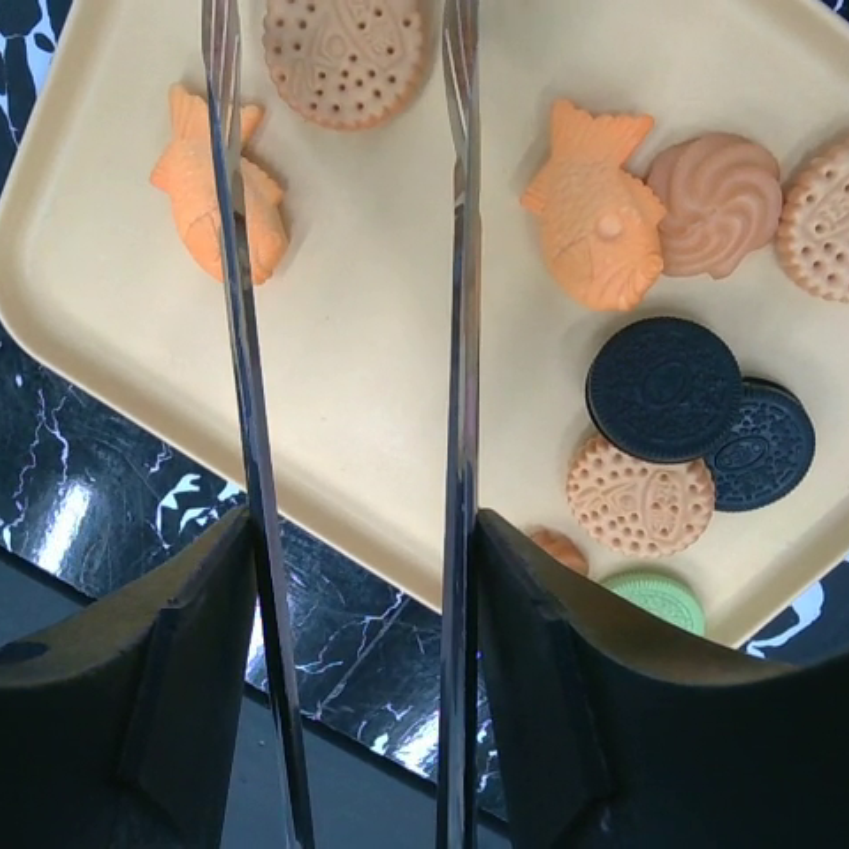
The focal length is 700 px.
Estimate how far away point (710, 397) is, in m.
0.209
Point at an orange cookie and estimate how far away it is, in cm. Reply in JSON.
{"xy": [345, 57], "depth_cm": 20.2}
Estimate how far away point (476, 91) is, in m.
0.204
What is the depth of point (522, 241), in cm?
22.2
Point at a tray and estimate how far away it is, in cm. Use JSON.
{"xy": [98, 290], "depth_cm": 24.9}
